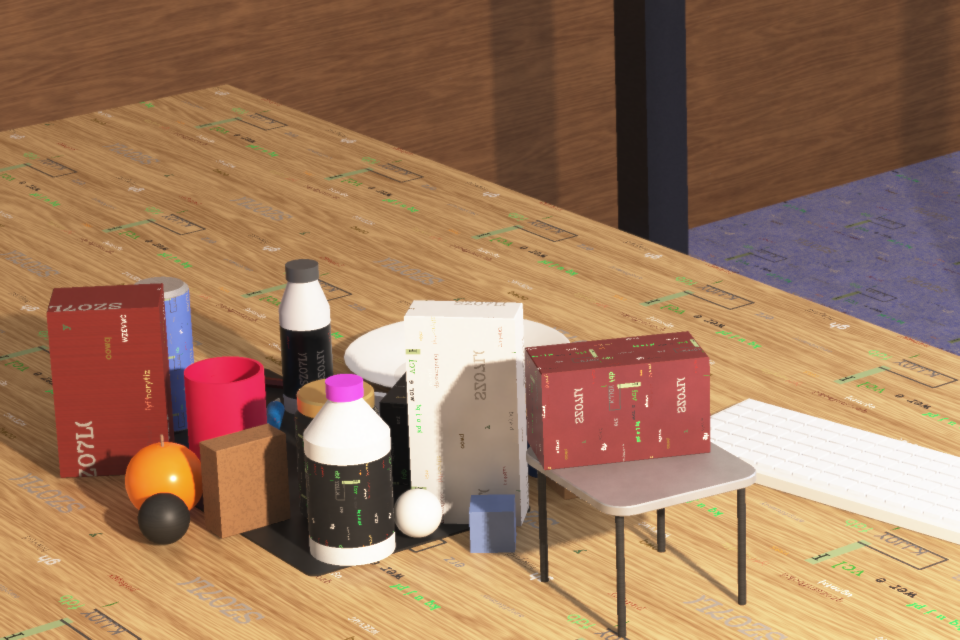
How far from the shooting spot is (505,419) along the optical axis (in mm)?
2526

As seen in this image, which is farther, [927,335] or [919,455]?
[927,335]

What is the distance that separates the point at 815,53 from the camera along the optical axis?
6.210 metres

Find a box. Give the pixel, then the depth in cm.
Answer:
(467, 403), 252.7 cm

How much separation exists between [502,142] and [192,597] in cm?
335.8

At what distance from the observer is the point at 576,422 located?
7.790 ft

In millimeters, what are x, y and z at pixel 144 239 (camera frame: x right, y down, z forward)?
(-358, -86, 3325)

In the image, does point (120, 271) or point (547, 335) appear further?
point (120, 271)

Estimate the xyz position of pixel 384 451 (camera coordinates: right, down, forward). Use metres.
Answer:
(-0.076, 0.105, 2.481)

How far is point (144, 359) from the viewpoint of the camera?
265.7cm

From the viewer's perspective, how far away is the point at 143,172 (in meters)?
3.562

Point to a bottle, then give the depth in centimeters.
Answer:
(303,330), 278.4 centimeters

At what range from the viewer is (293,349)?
9.163 feet

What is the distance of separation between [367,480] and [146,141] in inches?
50.83

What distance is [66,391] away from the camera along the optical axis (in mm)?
2664

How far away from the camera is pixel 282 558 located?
2.513 metres

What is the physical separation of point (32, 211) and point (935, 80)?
336.1 cm

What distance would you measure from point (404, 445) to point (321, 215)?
2.585ft

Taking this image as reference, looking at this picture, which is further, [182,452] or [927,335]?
[927,335]
